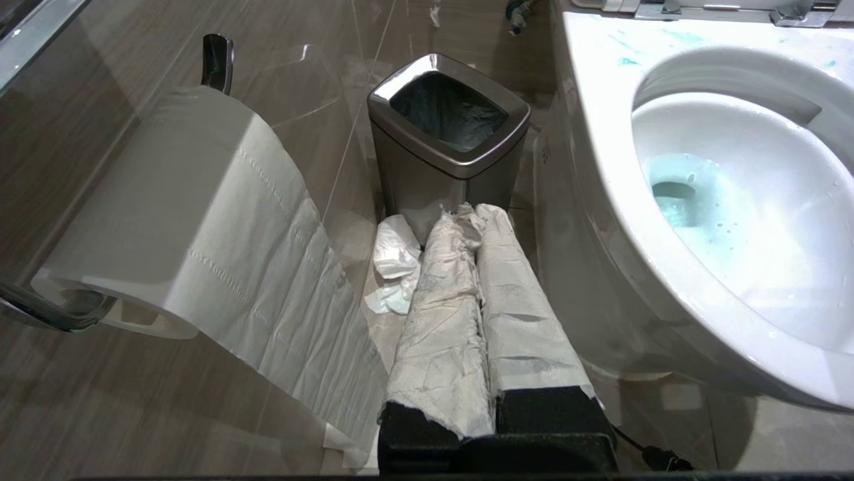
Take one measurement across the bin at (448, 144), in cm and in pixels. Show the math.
True size ≈ 25.6 cm
Edge pixels: (377, 157), (527, 131)
Apparent size = √((527 - 377)² + (157 - 131)²) = 152 px
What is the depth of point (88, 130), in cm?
23.7
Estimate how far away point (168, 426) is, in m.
0.330
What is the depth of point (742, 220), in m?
0.595
